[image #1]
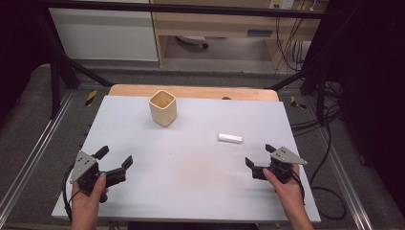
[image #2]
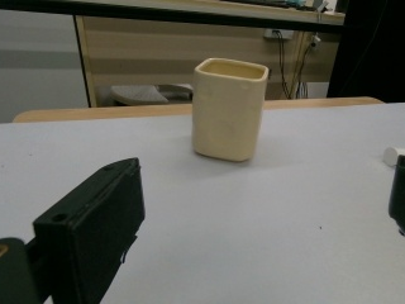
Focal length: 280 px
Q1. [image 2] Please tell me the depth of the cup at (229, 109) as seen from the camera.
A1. 30.9 centimeters

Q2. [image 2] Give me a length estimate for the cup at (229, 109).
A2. 13.0 centimeters

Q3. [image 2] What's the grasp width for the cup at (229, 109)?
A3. 8.1 centimeters

